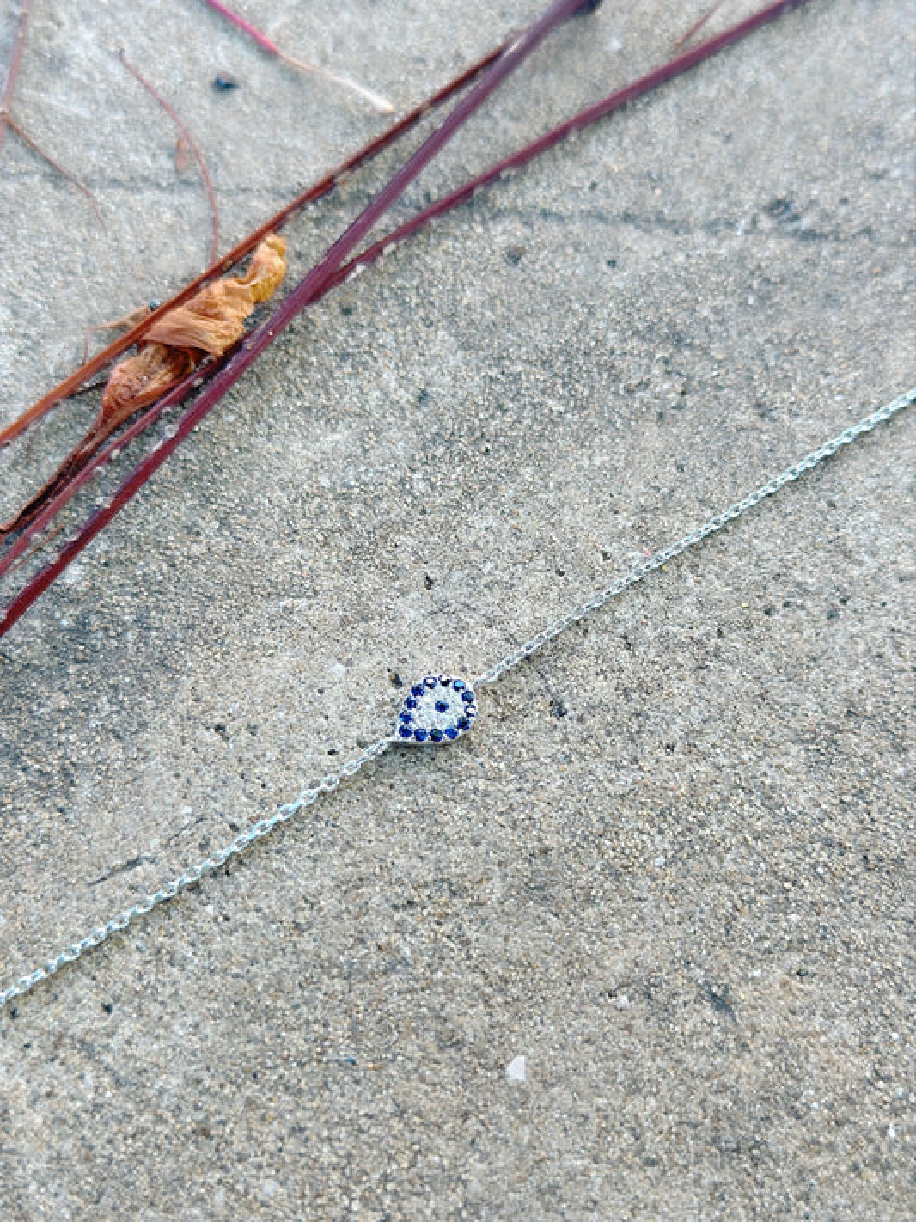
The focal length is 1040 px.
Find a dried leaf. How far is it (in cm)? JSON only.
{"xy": [195, 330], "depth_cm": 10.6}
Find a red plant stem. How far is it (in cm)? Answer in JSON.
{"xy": [193, 150], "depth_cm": 11.9}
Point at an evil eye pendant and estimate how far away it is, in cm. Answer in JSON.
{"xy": [437, 710], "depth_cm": 10.1}
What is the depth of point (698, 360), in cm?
11.6
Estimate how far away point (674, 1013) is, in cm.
9.6
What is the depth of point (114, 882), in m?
0.097
